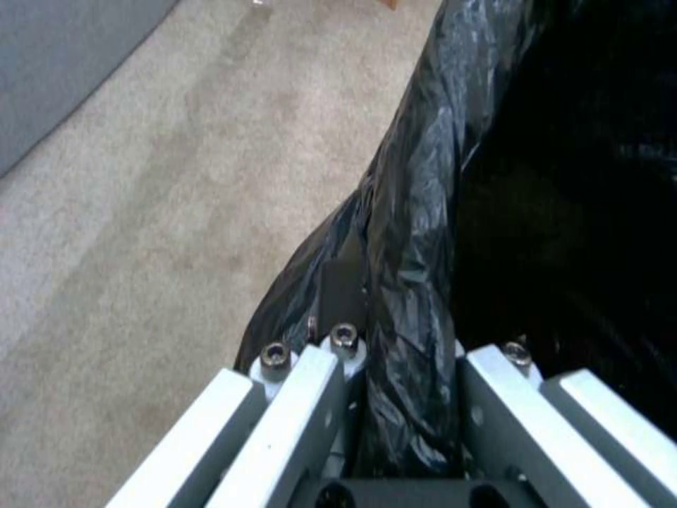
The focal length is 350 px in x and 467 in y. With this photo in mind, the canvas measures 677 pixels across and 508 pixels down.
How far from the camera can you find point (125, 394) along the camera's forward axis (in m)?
0.365

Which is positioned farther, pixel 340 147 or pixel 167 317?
pixel 340 147

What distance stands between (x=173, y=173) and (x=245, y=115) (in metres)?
0.152

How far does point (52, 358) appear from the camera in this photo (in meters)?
0.366

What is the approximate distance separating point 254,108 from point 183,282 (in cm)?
28.8

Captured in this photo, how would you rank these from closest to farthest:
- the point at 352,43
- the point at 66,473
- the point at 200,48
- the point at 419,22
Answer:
the point at 66,473 < the point at 200,48 < the point at 352,43 < the point at 419,22

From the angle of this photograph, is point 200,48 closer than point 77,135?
No

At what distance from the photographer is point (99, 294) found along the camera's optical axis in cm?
40.6

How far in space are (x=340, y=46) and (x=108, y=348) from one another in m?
0.633

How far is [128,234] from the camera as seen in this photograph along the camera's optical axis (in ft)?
1.474

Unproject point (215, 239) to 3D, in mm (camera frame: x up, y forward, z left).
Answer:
(16, 474, 170)

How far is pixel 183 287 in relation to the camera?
0.433 meters

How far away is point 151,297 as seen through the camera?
0.419 meters

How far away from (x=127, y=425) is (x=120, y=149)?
0.313 meters

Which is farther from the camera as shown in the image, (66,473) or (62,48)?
(62,48)

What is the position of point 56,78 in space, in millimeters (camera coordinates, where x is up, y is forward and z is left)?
(185, 475, 394)

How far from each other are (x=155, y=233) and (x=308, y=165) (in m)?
0.245

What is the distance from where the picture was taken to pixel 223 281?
44.8 cm

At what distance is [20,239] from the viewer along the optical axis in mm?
416

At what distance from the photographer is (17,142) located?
17.55 inches

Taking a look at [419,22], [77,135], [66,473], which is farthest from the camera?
[419,22]

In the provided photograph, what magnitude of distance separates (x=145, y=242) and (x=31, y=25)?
0.794 feet

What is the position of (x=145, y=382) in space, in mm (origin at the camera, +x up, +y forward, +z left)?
(-104, 374, 211)
